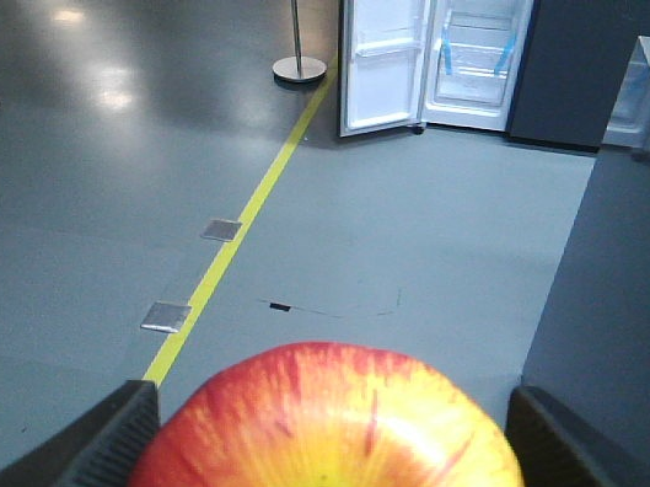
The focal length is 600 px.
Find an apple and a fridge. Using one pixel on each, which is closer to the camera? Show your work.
Apple: pixel (326, 466), depth ~ 9.0 cm
Fridge: pixel (424, 62), depth ~ 243.1 cm
Depths: 9.0 < 243.1
Answer: apple
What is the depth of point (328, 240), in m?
2.082
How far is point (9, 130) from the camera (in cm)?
263.2
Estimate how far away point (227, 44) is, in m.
3.375
